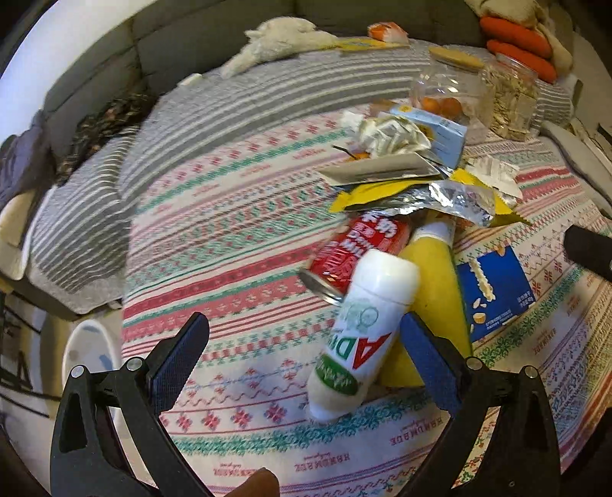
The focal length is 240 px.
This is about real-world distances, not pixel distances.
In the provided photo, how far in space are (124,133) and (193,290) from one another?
56.9 centimetres

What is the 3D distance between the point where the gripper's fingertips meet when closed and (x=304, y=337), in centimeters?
5.1

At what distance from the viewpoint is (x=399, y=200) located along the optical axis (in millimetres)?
150

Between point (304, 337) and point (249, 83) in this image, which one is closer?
point (304, 337)

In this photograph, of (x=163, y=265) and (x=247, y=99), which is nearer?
(x=163, y=265)

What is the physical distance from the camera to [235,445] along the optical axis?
12.8 centimetres

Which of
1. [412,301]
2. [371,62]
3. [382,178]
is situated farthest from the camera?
[371,62]

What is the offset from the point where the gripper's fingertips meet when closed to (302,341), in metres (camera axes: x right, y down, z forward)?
(-0.002, 0.034, 0.038)

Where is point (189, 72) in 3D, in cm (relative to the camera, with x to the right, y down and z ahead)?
(-38.3, -58.4, 54.0)

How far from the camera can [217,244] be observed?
0.231 metres

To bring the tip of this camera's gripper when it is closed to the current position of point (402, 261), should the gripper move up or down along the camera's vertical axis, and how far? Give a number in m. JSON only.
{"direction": "up", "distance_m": 0.029}

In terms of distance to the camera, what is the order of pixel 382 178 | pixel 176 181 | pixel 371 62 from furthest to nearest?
pixel 371 62 → pixel 176 181 → pixel 382 178

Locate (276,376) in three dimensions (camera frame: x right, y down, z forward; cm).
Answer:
(-2.2, 9.4, 15.7)

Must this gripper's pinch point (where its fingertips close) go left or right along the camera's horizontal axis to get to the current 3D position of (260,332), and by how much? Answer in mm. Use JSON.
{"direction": "left", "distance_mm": 36}

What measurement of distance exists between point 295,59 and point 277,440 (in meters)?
0.602

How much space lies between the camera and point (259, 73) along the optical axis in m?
0.370

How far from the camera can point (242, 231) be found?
235 mm

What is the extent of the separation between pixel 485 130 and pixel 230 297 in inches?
17.42

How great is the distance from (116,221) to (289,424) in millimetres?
449

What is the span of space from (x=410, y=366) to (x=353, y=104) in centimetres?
37.2

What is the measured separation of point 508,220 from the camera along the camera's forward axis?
0.274 feet

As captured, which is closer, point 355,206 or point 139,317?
point 355,206

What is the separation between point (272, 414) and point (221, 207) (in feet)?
0.724

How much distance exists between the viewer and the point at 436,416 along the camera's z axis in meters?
0.118

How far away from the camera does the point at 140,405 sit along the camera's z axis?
45 millimetres

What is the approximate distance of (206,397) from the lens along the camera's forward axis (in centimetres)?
15.2

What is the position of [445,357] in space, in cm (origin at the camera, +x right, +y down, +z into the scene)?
(5.2, 4.0, 7.0)
